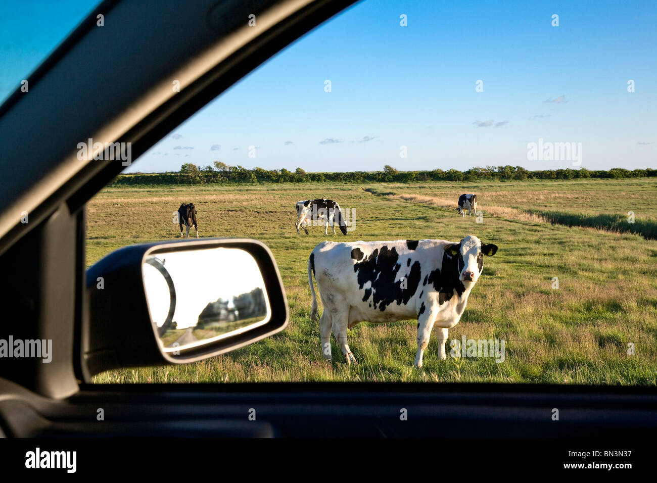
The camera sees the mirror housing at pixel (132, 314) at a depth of 25.4 in.
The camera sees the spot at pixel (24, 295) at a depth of 25.4 in.
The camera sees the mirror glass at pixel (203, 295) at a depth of 27.4 in.
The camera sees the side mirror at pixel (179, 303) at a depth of 26.9 in.
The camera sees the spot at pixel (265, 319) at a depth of 29.0 in.
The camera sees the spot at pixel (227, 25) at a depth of 22.8 in.
